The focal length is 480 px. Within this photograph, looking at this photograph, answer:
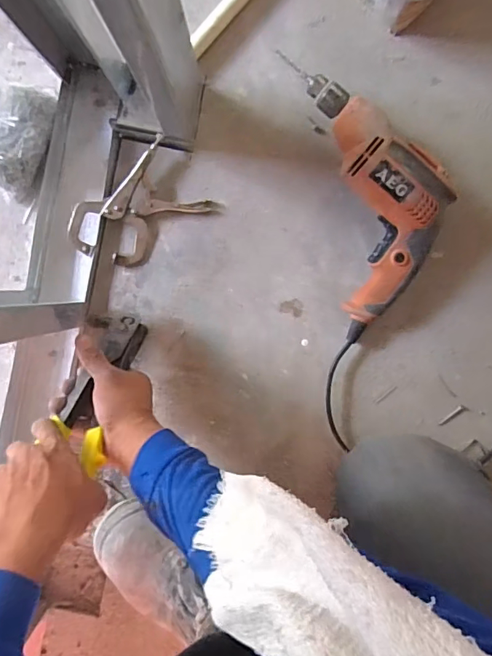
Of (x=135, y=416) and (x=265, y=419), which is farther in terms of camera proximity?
(x=265, y=419)

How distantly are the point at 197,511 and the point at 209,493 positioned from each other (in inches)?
0.68

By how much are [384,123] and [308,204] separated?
121 mm

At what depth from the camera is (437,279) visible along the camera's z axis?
58.3 cm

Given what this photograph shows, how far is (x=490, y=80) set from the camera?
0.584 meters

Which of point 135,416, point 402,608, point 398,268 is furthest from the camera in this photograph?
point 398,268

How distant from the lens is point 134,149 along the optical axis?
0.586 metres

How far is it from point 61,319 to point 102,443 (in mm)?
142

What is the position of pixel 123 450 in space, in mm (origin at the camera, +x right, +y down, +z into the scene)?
(-121, 121, 475)

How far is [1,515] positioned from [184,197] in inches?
15.46

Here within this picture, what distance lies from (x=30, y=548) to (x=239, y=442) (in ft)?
0.944

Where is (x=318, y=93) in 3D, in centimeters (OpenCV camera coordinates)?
(8.2, -26.4, 54.3)

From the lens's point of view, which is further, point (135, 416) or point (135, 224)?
point (135, 224)

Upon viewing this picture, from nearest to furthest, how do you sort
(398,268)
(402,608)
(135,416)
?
(402,608) → (135,416) → (398,268)

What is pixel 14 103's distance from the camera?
0.540 meters

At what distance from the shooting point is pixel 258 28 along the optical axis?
1.889 feet

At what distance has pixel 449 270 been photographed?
581mm

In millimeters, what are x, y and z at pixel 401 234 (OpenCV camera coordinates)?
(180, -108, 556)

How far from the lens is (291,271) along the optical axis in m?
0.603

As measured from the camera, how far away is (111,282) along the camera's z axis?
60.4cm

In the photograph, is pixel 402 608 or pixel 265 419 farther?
pixel 265 419

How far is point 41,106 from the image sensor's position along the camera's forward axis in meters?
0.557

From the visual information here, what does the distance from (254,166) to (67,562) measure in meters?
0.569
